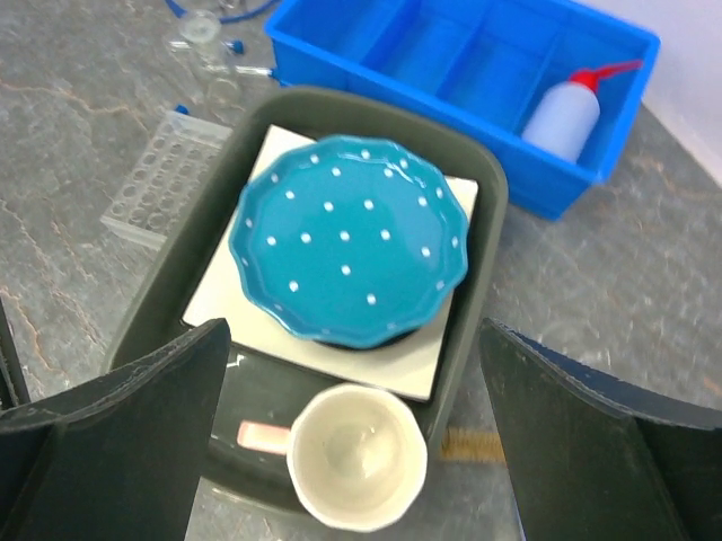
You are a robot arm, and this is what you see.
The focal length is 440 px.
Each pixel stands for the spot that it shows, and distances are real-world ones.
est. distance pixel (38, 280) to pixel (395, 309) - 335 millimeters
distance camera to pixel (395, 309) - 352 millimeters
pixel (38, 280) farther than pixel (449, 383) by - 81 millimeters
